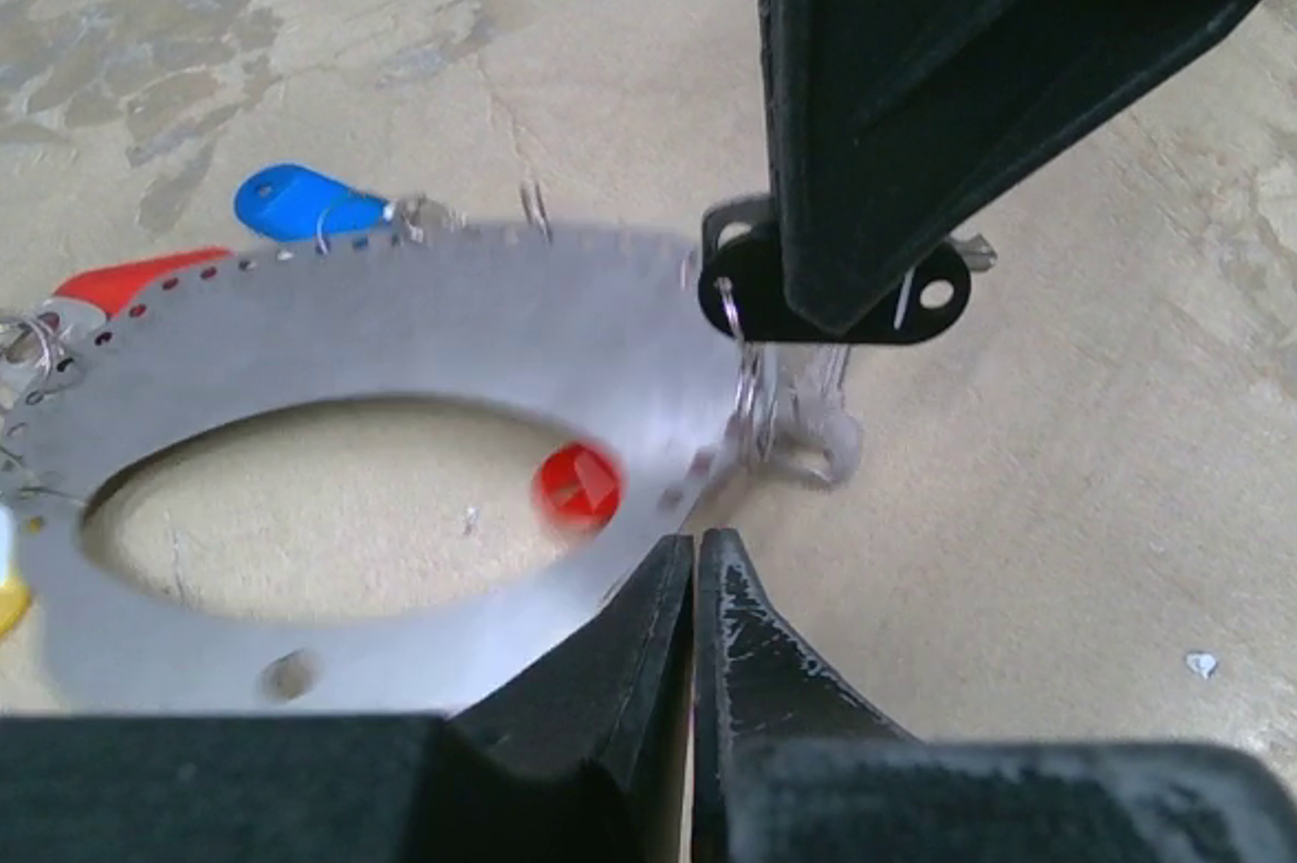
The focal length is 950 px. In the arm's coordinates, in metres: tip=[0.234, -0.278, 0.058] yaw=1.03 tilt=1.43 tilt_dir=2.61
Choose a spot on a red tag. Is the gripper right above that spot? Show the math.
Red tag: at (575, 481)
Spot straight below the gripper: (715, 653)
Gap right in the picture ≈ -0.031 m
Gap up in the picture ≈ 0.038 m
Picture right, in the arm's axes = (cos(yaw), sin(yaw)) = (cos(1.03), sin(1.03)) = (0.515, 0.857)
Picture up, in the arm's axes = (-sin(yaw), cos(yaw)) = (-0.857, 0.515)
Move = gap right · picture right + gap up · picture up = -0.031 · (0.515, 0.857) + 0.038 · (-0.857, 0.515) = (-0.049, -0.007) m
Target = tip + move = (0.234, -0.278) + (-0.049, -0.007) = (0.185, -0.285) m
Distance to move = √((-0.049)² + (-0.007)²) = 0.049 m
Lined up (within 0.02 m)? 0.049 ≥ 0.02, so no
